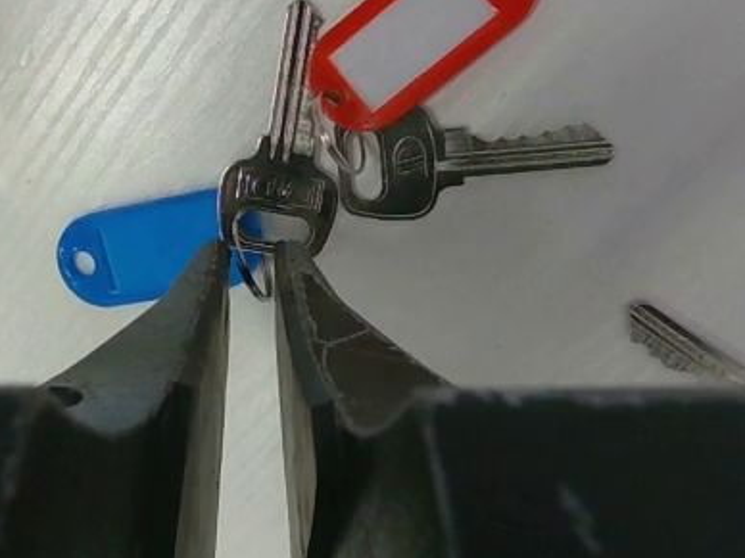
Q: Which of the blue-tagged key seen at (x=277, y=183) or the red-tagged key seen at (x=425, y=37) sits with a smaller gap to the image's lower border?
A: the blue-tagged key
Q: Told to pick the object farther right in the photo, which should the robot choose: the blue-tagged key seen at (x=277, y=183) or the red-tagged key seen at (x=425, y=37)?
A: the red-tagged key
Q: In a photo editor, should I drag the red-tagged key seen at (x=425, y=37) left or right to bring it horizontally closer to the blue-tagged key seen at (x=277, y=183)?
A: left
